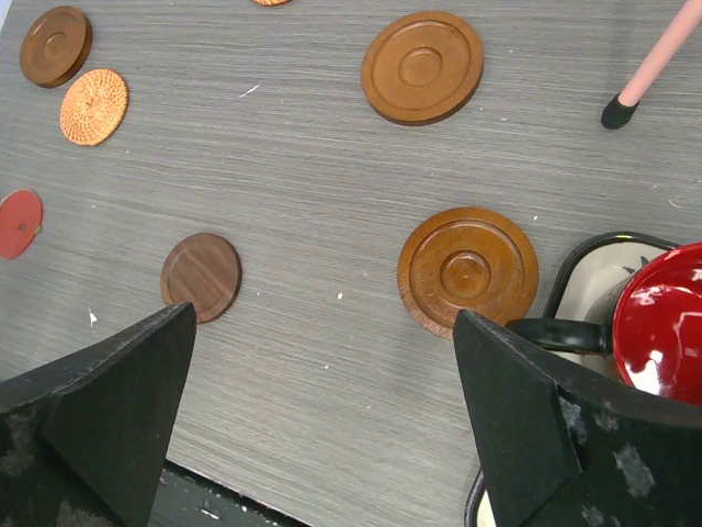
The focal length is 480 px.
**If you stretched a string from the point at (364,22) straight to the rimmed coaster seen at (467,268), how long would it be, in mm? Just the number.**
267

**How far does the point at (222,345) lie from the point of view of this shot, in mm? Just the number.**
443

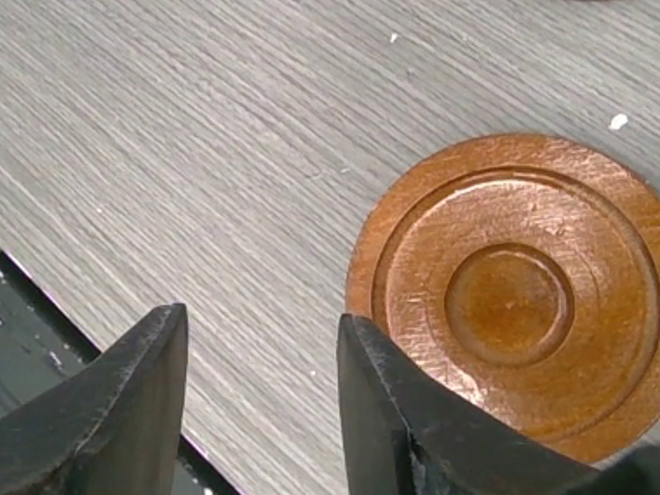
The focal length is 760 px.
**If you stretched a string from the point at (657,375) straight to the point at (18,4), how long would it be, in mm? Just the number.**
297

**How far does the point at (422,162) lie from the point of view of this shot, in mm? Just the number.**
255

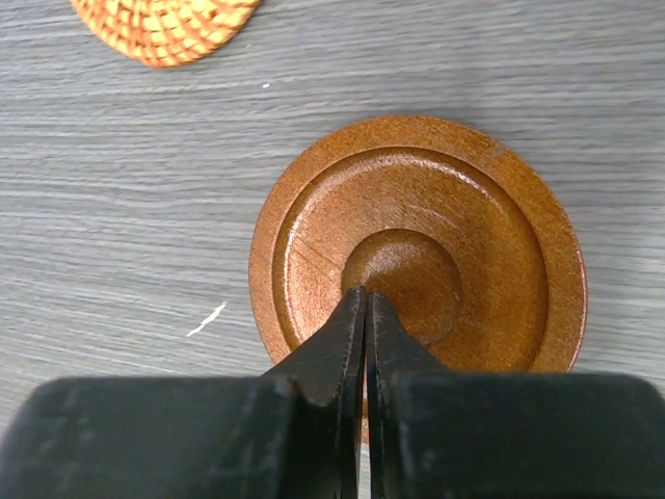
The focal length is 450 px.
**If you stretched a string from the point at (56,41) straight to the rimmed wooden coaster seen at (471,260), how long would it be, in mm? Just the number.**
193

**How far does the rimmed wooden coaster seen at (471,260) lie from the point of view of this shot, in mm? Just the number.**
128

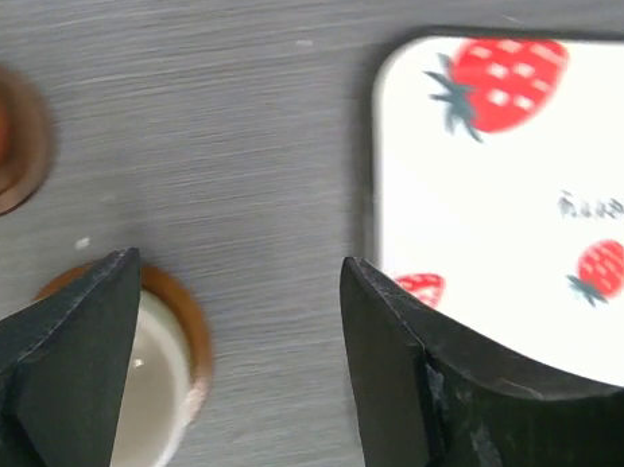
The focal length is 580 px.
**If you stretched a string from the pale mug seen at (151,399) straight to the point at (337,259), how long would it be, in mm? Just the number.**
152

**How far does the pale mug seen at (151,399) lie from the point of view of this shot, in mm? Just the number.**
225

